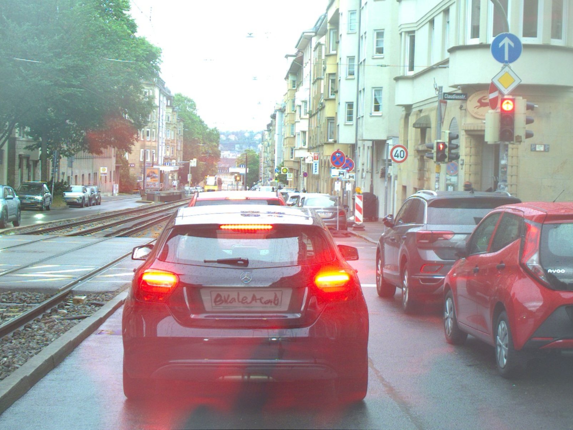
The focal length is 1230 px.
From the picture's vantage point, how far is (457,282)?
1253 cm

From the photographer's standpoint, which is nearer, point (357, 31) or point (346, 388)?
point (346, 388)

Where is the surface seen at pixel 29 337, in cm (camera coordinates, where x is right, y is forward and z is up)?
(-277, 1318, -131)

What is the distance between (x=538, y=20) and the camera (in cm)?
3987

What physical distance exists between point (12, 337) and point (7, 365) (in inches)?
84.9

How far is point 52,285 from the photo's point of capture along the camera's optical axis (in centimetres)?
1788

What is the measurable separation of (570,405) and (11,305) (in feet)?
31.4

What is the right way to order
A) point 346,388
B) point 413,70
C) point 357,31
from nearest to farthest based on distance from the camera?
point 346,388
point 413,70
point 357,31

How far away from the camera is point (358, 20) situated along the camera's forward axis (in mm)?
73522

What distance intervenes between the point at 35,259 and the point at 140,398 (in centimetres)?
1597

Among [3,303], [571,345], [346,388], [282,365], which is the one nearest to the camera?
[282,365]

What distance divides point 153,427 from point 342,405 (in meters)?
1.31

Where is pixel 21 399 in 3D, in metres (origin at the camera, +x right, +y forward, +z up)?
(-1.90, 8.77, -1.31)

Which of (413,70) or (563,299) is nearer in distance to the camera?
(563,299)

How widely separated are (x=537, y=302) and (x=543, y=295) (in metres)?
0.08

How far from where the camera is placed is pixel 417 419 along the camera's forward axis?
8475mm

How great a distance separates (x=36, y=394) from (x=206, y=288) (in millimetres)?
1782

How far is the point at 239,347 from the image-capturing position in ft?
27.3

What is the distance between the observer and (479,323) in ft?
37.7

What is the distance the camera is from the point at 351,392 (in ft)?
27.5

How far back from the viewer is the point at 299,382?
27.4ft

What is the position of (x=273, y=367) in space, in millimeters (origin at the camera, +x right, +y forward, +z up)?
(-90, 8260, -1015)

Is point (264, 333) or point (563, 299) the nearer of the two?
point (264, 333)
